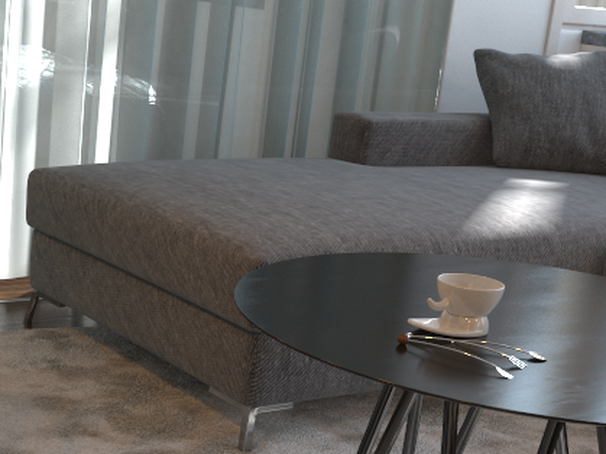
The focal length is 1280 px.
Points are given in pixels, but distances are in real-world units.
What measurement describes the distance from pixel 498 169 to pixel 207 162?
89cm

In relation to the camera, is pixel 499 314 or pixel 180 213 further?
pixel 180 213

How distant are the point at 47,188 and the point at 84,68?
48 cm

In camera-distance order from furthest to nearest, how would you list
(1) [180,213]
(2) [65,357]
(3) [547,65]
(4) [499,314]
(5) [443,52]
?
(5) [443,52] → (3) [547,65] → (2) [65,357] → (1) [180,213] → (4) [499,314]

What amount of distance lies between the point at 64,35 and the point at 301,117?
33.3 inches

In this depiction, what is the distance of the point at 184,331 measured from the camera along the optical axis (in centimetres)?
263

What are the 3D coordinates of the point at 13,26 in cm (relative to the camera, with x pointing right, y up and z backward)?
(-73, 51, -324)

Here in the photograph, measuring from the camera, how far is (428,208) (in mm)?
2938

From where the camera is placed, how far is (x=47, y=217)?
3.05 meters

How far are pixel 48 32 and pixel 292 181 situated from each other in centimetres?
77

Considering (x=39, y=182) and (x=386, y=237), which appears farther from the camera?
(x=39, y=182)

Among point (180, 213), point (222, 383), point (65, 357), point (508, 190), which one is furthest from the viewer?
point (508, 190)

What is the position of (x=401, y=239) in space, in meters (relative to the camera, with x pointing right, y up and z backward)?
(0.20, -0.03, -2.68)

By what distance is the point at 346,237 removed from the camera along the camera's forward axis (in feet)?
8.55

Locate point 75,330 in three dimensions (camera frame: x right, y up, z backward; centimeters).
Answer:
(-57, -26, -317)

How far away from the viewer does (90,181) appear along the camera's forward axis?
2977 millimetres

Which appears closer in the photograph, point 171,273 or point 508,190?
point 171,273

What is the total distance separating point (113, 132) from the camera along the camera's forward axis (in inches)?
137

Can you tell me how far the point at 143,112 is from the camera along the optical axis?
3.54 m

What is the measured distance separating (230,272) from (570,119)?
1616 millimetres

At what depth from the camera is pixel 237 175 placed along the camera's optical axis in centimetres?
309

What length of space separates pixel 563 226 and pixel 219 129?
1.12 metres

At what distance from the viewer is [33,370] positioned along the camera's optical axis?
9.27 feet
